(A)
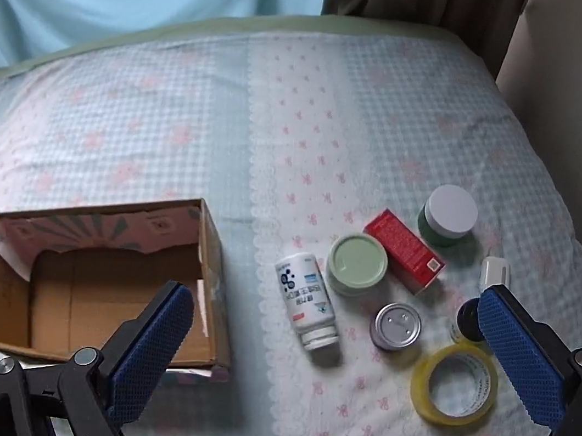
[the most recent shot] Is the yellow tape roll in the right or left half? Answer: Right
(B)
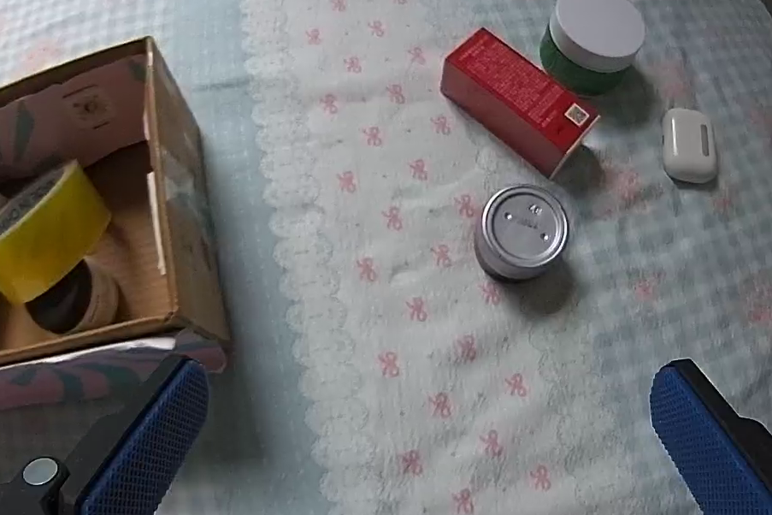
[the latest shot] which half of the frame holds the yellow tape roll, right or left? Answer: Left
